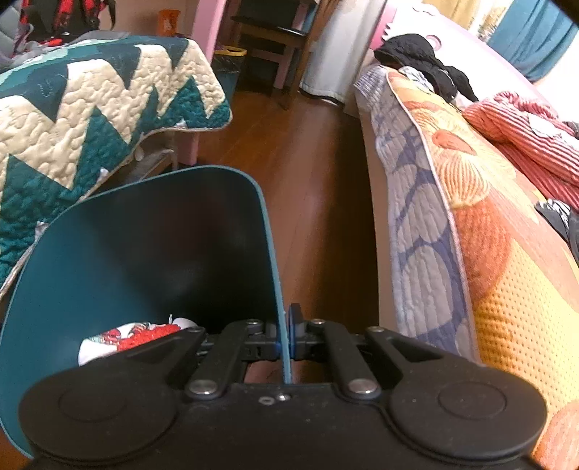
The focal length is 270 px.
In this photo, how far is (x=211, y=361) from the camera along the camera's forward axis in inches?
2.70

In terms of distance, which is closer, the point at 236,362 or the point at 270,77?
the point at 236,362

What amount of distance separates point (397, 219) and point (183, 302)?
295mm

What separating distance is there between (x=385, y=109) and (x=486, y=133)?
11.17 inches

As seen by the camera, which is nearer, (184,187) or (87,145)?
(184,187)

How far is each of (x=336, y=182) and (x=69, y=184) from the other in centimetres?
79.1

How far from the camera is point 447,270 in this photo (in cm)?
21.2

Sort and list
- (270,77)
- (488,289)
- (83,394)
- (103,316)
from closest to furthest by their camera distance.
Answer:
(83,394)
(488,289)
(103,316)
(270,77)

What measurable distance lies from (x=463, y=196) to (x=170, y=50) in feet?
1.661

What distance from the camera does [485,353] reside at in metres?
0.135

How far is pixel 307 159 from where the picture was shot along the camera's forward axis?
3.104 ft

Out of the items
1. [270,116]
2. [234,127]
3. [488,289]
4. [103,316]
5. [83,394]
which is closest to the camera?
[83,394]

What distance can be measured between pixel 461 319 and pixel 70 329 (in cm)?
35.3

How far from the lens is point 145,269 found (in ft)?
0.825

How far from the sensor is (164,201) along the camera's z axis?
20.8 centimetres

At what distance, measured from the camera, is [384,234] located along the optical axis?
1.333 feet

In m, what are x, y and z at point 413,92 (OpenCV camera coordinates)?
(0.313, -0.376, 0.523)

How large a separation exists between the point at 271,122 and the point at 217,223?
102.2 centimetres

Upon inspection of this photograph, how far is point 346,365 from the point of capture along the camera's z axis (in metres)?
0.066

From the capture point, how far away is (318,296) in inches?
22.11

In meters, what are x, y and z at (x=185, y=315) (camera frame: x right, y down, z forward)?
(-0.121, 0.083, 0.305)

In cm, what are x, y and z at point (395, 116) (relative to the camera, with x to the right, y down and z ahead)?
(25.0, -29.2, 52.1)
